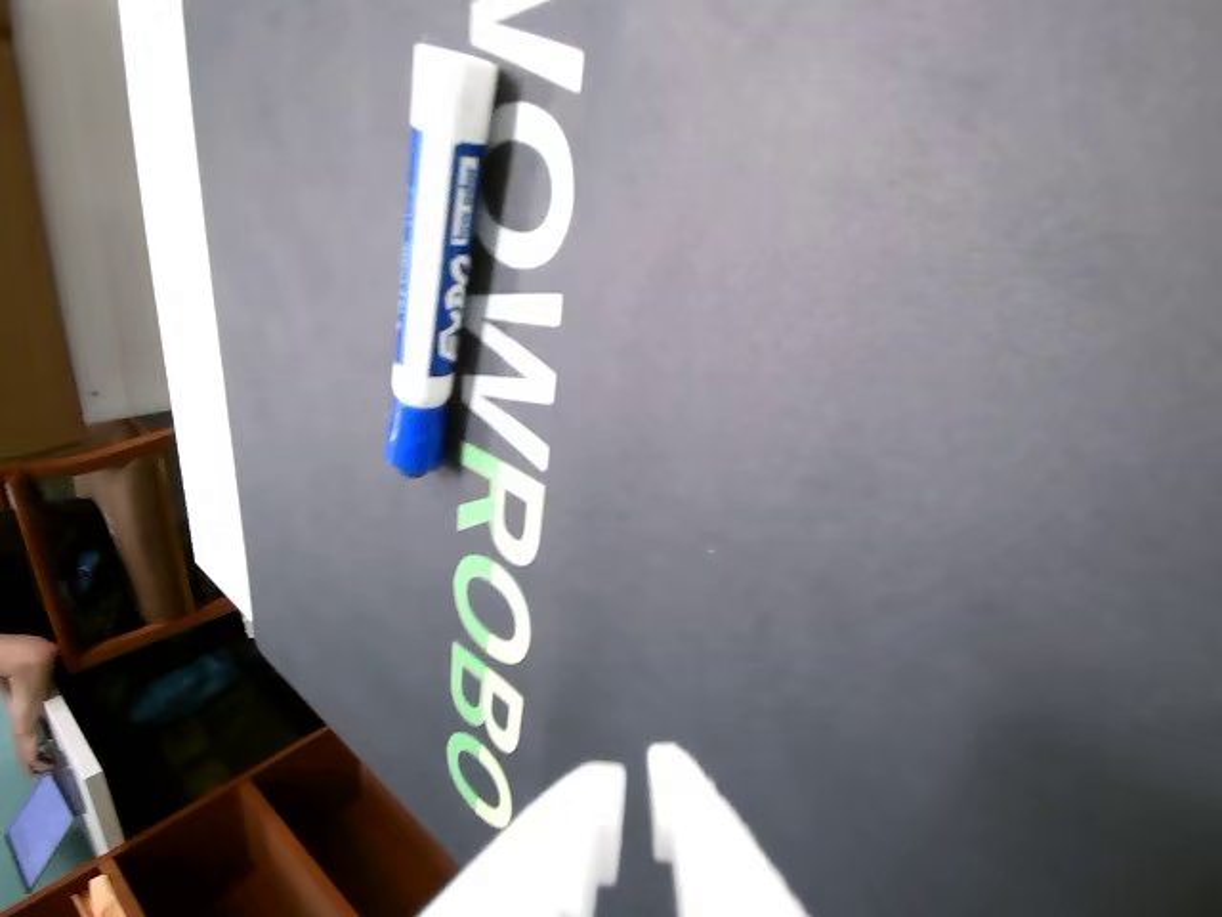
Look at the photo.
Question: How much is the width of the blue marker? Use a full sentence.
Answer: The width of the blue marker is 1.8 cm.

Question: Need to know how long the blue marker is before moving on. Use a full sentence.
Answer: The true length of the blue marker, not its pixel size, is 11.3 cm.

